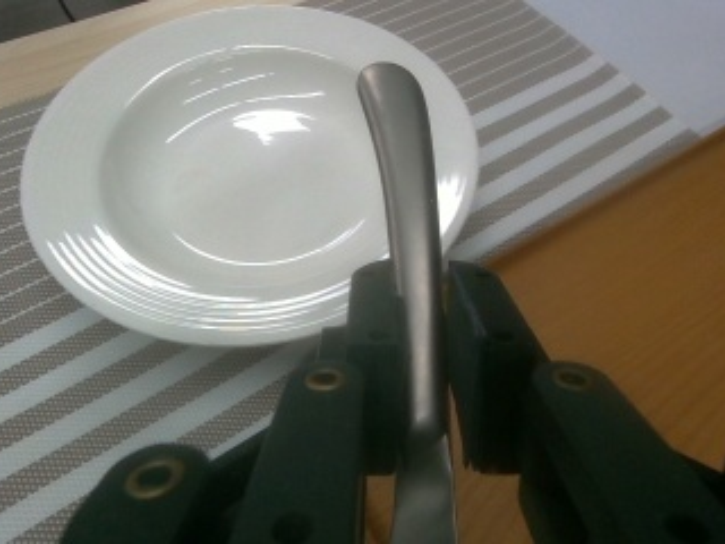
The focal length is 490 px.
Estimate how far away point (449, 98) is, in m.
0.259
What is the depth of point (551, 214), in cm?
26.5
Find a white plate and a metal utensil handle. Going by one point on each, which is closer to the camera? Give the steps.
White plate: pixel (202, 198), depth ≈ 25.1 cm
Metal utensil handle: pixel (388, 87), depth ≈ 11.2 cm
Comparison: 11.2 < 25.1
Closer: metal utensil handle
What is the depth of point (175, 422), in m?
0.201
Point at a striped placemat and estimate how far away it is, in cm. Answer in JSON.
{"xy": [39, 391], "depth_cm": 20.4}
